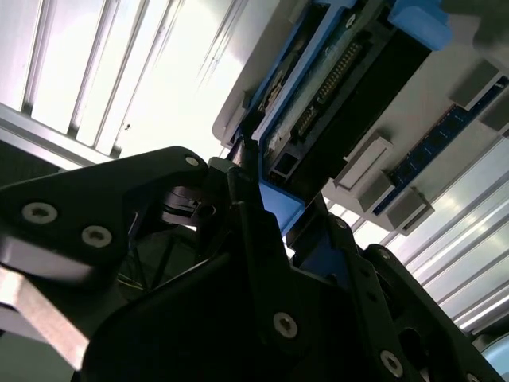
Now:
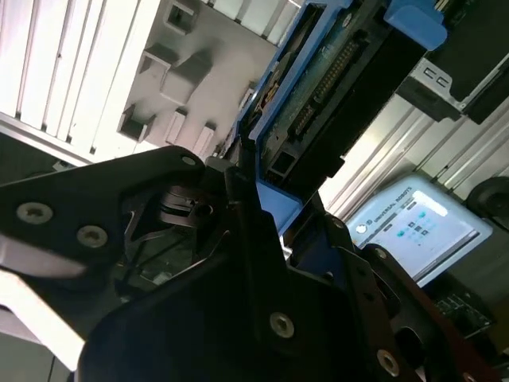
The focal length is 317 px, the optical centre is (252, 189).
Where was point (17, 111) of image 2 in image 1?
[26, 102]
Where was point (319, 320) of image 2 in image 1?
on the gripper
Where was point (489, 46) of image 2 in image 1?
out of view
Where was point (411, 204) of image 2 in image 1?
out of view
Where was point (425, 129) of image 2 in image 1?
out of view
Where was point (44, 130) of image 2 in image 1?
[72, 136]
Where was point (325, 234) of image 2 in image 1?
on the gripper
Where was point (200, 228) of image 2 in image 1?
on the gripper
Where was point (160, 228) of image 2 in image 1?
on the gripper
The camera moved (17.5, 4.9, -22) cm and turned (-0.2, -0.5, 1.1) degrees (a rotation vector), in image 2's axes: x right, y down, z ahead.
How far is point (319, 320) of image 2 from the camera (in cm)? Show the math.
In image 1: it moves with the camera, so can't triangulate
Depth by eye: about 7.7 cm
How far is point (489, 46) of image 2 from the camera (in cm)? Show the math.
In image 1: out of view, so can't triangulate
Depth by eye: about 30.0 cm
